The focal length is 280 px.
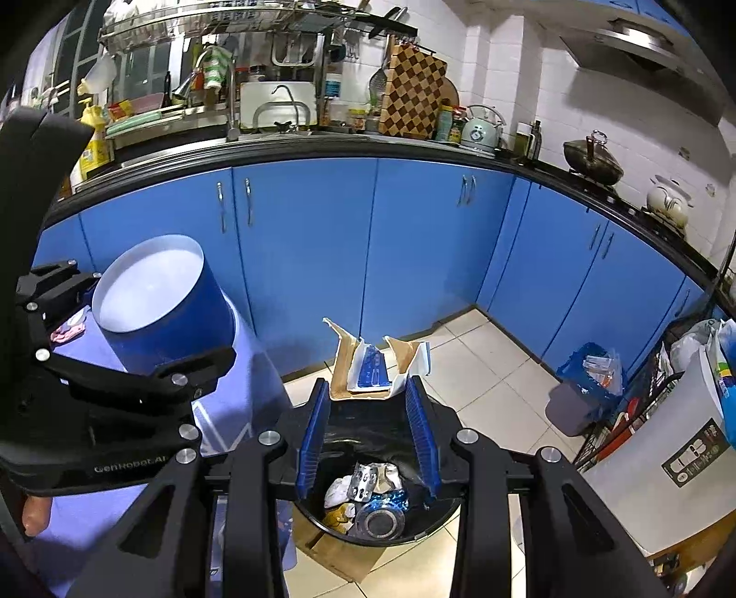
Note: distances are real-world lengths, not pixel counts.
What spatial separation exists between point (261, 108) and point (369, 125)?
1.504 ft

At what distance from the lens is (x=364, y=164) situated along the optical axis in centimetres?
65.4

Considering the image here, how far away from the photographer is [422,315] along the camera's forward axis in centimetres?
118.0

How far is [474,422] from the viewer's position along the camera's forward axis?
91.3cm

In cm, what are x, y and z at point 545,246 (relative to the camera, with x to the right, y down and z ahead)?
(74.0, -27.7, 98.5)

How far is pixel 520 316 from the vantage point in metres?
1.204

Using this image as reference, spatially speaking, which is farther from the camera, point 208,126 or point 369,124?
point 369,124

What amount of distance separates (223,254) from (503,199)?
3.543ft

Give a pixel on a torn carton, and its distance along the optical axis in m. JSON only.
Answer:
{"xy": [372, 368], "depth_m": 0.143}

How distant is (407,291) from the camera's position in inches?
40.89

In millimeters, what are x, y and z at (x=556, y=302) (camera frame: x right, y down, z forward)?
(801, -45, 1005)

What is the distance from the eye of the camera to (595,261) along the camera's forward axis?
0.801 m

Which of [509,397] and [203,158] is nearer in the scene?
[203,158]

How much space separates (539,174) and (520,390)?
0.909m

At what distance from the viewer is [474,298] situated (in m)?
1.382

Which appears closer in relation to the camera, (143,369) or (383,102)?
(143,369)

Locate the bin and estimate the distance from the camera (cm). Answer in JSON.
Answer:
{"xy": [368, 511], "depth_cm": 40.6}

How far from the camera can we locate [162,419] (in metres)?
0.074

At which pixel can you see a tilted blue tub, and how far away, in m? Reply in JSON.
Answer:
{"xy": [161, 303], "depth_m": 0.102}

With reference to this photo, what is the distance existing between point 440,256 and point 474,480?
103.2 centimetres
